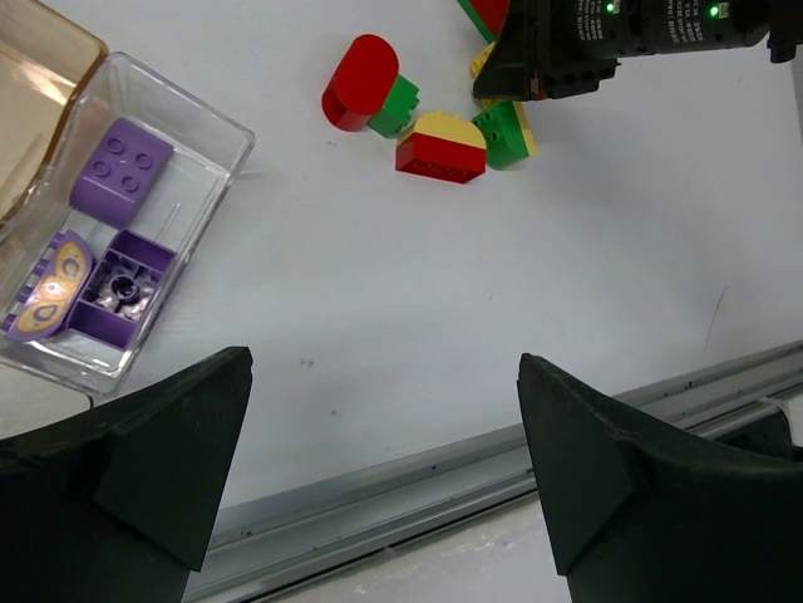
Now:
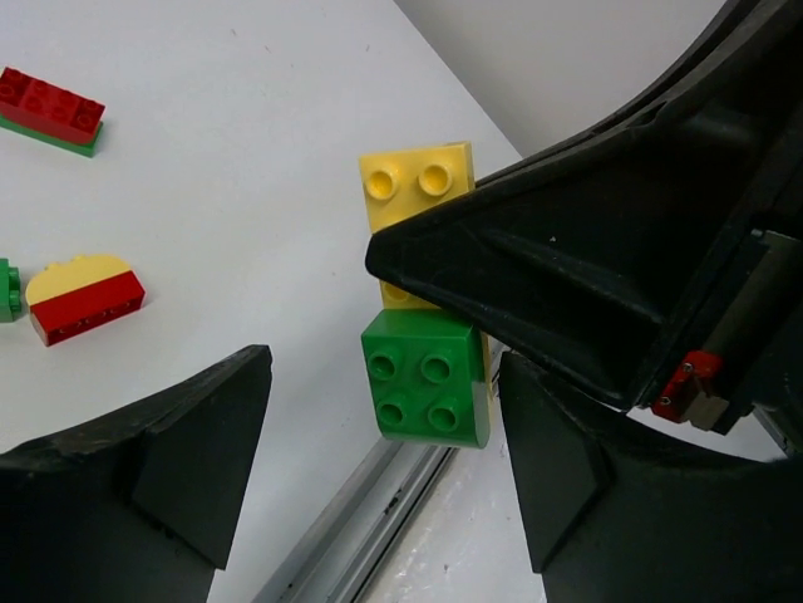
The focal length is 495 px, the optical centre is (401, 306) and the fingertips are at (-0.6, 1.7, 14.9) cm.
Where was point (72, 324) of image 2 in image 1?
[424, 163]
